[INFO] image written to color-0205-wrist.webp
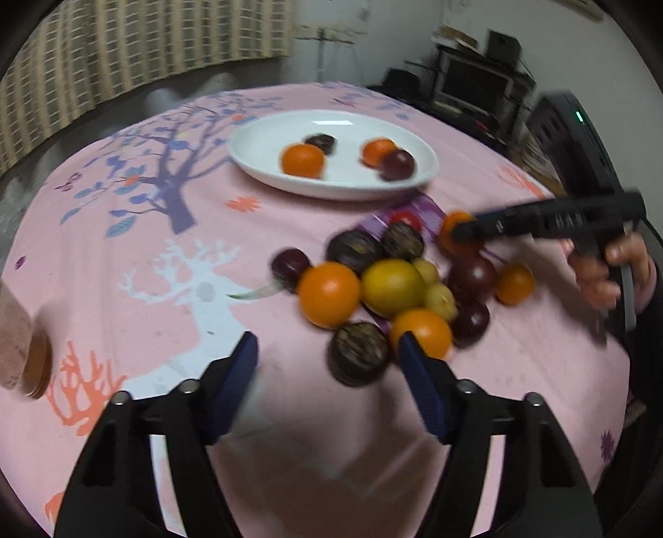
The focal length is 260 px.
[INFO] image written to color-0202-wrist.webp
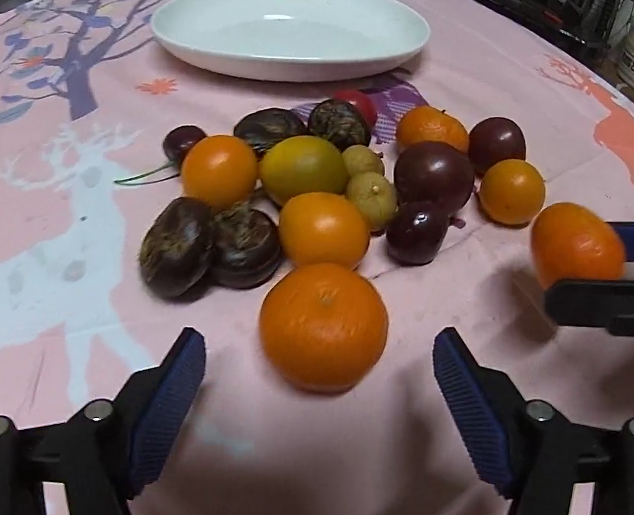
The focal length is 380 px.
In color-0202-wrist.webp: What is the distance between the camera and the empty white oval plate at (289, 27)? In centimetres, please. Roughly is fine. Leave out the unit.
33
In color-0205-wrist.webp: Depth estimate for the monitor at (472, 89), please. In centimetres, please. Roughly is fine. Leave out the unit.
101
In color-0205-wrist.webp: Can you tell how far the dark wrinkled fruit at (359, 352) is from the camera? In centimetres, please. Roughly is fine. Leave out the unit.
13
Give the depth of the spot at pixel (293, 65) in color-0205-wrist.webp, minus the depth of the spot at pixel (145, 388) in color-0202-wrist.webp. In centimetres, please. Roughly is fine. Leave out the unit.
80
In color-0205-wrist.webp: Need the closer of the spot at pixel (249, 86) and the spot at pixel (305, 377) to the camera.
spot at pixel (305, 377)
